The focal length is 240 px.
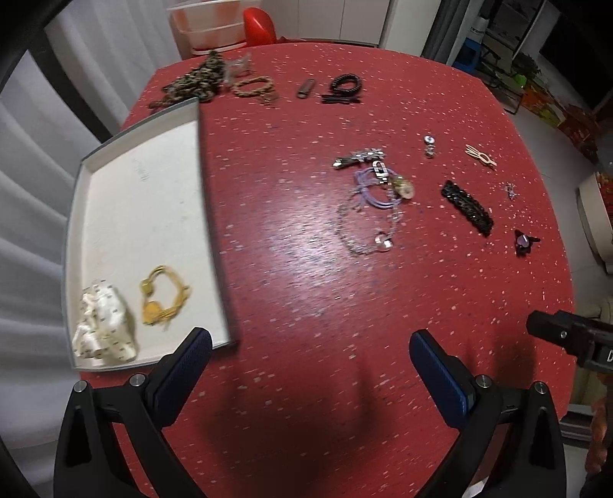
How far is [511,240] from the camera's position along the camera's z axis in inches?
8.95

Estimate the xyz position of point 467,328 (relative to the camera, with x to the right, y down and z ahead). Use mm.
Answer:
(165, 71, 199)

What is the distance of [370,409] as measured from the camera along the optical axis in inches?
7.02

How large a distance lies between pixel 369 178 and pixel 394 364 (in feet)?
0.61

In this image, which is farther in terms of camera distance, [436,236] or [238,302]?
[436,236]

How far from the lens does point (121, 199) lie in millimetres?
218

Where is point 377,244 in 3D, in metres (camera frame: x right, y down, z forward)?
(0.064, -0.014, 0.217)

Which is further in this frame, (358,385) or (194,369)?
(358,385)

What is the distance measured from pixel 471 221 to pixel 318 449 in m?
0.29

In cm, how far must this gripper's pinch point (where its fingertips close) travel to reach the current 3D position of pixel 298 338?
7.1

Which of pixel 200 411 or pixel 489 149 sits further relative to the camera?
pixel 489 149

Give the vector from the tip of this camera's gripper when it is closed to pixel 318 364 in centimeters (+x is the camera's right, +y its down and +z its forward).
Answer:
(0.8, 5.4, 5.8)

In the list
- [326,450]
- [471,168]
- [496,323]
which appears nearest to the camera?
[326,450]

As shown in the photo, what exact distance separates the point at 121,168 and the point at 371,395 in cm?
40.2

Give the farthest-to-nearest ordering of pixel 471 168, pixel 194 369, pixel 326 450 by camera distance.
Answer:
pixel 471 168, pixel 326 450, pixel 194 369

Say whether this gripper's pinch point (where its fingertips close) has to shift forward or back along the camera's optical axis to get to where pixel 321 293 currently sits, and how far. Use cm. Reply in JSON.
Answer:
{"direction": "forward", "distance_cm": 7.4}

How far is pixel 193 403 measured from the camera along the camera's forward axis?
173mm

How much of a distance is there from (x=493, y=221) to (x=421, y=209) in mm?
114

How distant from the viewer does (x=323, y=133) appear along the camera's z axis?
0.25 meters

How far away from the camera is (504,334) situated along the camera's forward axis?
0.20 meters

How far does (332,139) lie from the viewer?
9.80 inches

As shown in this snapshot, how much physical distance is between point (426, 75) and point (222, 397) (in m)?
0.59

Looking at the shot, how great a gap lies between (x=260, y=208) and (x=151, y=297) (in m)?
0.14

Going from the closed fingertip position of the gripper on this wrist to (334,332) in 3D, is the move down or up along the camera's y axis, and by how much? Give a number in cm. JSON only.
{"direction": "down", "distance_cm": 2.7}

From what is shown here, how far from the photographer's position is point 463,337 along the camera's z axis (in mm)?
196

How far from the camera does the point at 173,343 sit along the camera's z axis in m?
0.18

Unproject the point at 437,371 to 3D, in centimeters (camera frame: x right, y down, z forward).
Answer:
(5.1, 4.4, 7.7)
